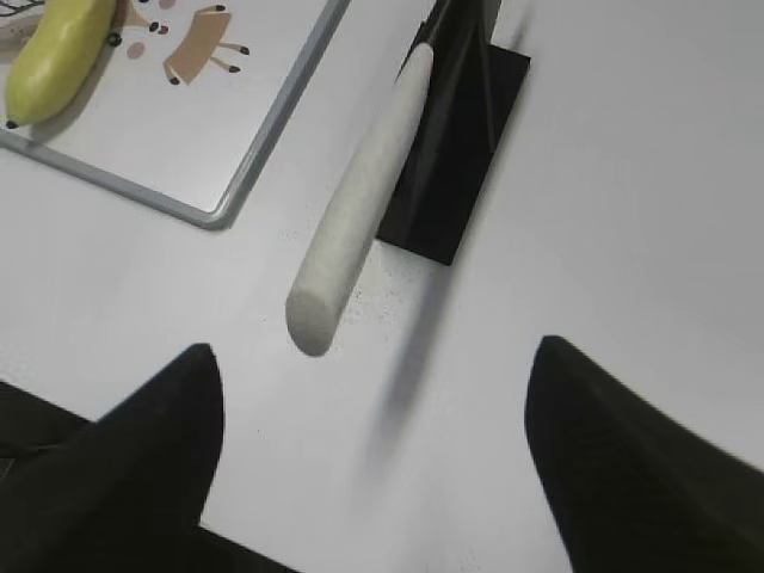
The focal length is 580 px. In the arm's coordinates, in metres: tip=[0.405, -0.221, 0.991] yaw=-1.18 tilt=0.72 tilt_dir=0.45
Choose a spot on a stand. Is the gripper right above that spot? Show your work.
Stand: at (458, 143)
Spot straight below the gripper: (391, 420)
Offset right in the picture ≈ 0.044 m
Offset up in the picture ≈ 0.161 m
Picture right, in the arm's axes = (cos(yaw), sin(yaw)) = (cos(-1.18), sin(-1.18)) = (0.381, -0.925)
Picture up, in the arm's axes = (-sin(yaw), cos(yaw)) = (0.925, 0.381)
Move = offset right × picture right + offset up × picture up = 0.044 × (0.381, -0.925) + 0.161 × (0.925, 0.381) = (0.166, 0.021) m
Goal = tip + move = (0.405, -0.221) + (0.166, 0.021) = (0.571, -0.200) m
Length of the move = √(0.166² + 0.021²) = 0.167 m
Lined up (within 0.02 m)? 0.167 ≥ 0.02, so no
